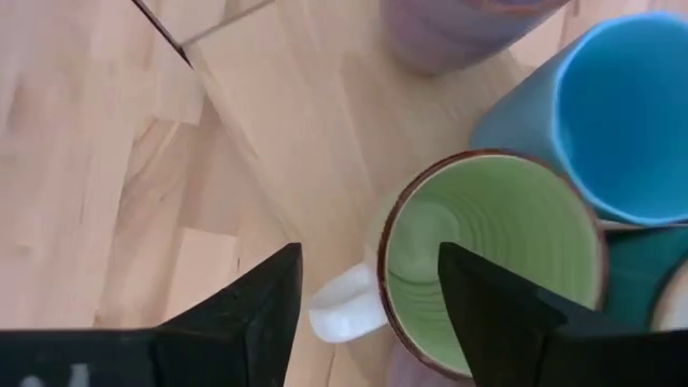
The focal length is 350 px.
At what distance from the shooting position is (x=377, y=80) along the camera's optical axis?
0.756 ft

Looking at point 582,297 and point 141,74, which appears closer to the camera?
point 582,297

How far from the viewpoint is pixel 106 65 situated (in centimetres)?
26.2

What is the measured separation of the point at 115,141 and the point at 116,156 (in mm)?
11

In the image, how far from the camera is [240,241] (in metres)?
0.266

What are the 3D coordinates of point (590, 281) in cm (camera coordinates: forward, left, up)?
(13.2, -9.5, -3.3)

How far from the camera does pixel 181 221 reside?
0.264 m

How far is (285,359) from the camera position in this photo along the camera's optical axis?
0.086 m

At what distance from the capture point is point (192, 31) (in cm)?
26.7

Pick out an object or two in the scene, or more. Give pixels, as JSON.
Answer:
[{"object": "green mug", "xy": [516, 220]}]

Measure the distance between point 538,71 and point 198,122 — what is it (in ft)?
0.745

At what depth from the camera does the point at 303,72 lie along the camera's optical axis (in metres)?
0.228

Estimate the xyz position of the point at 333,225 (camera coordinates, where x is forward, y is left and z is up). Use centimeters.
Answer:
(22.8, 0.5, -1.9)

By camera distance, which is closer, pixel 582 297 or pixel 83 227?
pixel 582 297

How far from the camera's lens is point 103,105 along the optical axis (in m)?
0.262

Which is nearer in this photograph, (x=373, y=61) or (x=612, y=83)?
(x=612, y=83)

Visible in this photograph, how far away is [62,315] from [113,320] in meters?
0.037

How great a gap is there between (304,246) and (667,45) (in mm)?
209
